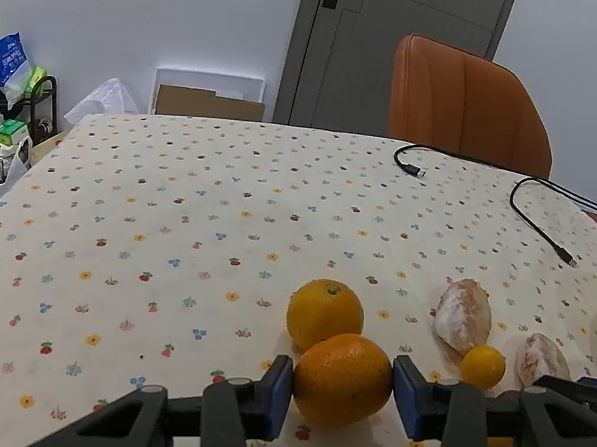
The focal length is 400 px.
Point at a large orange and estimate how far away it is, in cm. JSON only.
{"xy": [341, 380], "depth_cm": 13.8}
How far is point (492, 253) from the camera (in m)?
0.337
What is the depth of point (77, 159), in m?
0.290
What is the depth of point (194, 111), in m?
1.430
